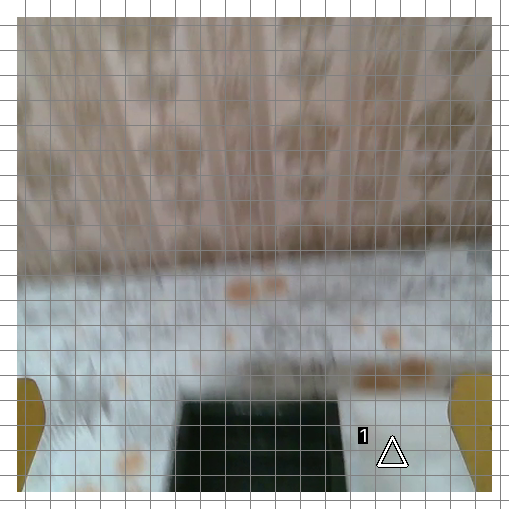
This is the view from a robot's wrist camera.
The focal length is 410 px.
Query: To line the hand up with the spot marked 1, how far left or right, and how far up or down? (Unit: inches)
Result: right: 5.1 / down: 9.5
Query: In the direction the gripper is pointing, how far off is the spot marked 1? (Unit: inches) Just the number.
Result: 6.6
